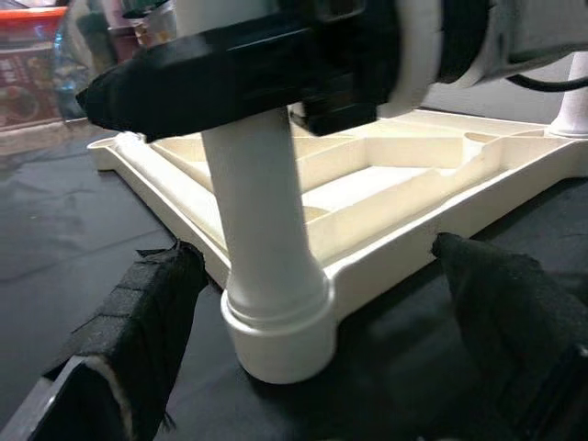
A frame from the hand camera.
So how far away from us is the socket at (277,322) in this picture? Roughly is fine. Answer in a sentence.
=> The socket at (277,322) lies at roughly 14 centimeters from the camera.
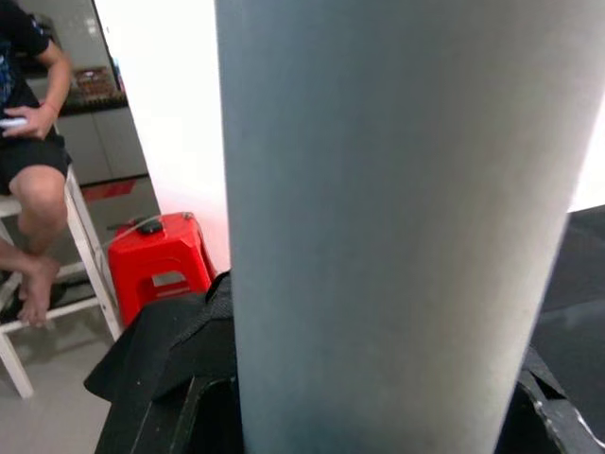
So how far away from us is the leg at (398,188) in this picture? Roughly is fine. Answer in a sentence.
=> The leg at (398,188) lies at roughly 4 centimeters from the camera.
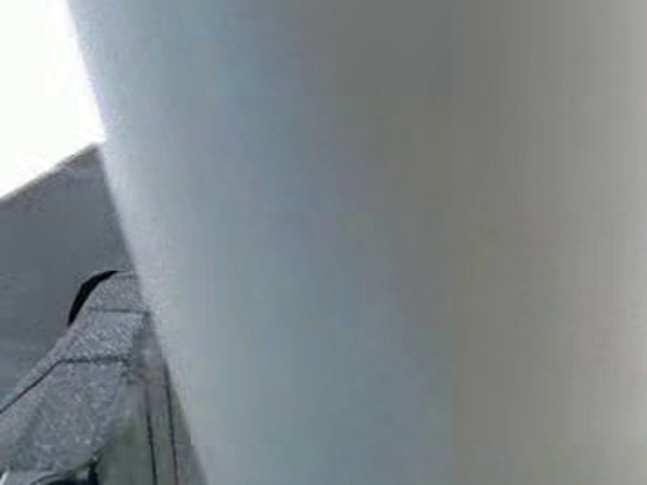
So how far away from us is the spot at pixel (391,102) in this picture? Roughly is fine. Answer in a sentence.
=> The spot at pixel (391,102) lies at roughly 4 centimeters from the camera.
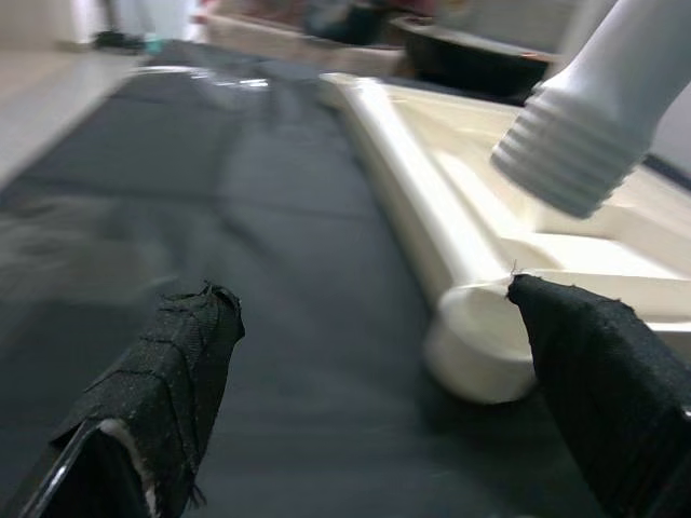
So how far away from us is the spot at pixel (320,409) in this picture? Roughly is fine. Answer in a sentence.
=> The spot at pixel (320,409) lies at roughly 18 centimeters from the camera.
